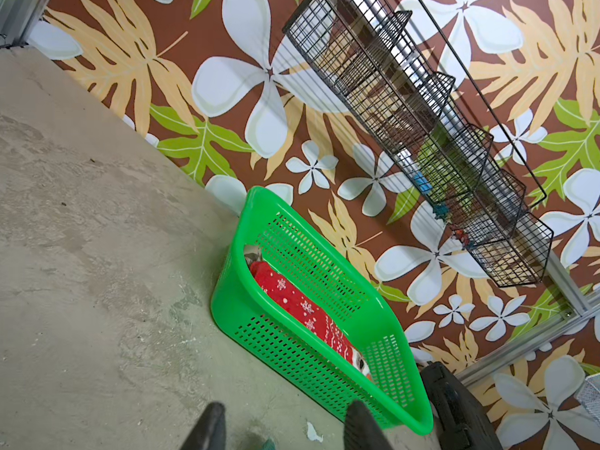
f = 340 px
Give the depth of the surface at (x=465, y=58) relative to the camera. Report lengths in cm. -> 57.0 cm
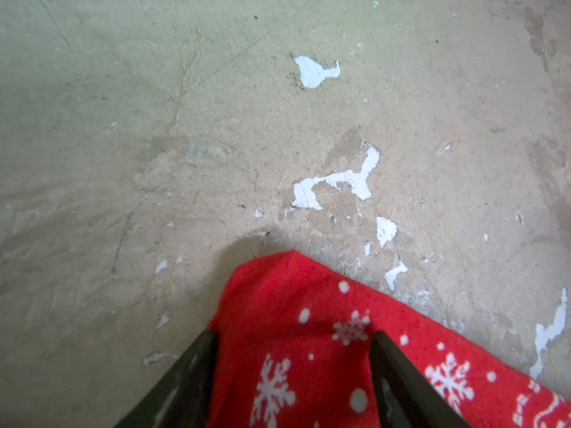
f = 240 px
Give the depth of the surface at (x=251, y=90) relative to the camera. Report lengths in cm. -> 13.0 cm
